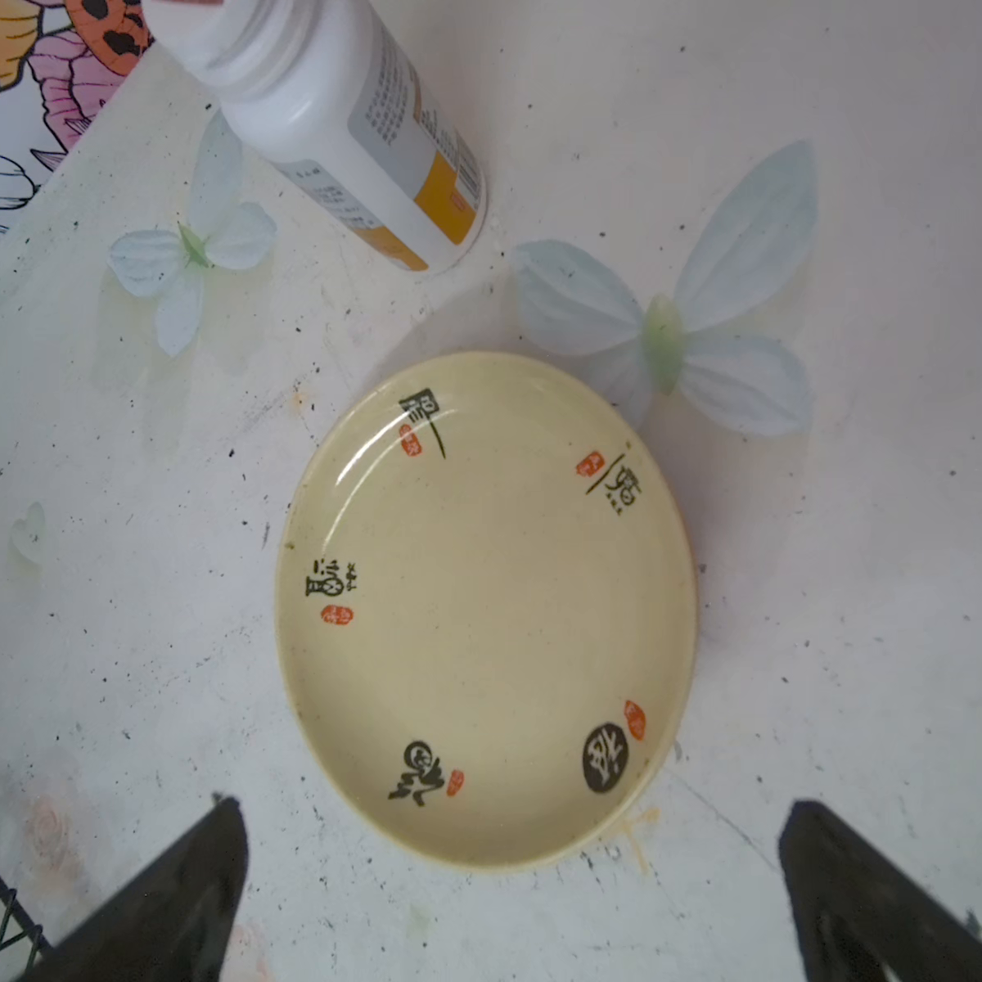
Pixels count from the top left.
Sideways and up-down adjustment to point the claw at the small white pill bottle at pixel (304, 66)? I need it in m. 0.050 m left / 0.121 m up.
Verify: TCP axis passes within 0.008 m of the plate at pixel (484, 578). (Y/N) N.
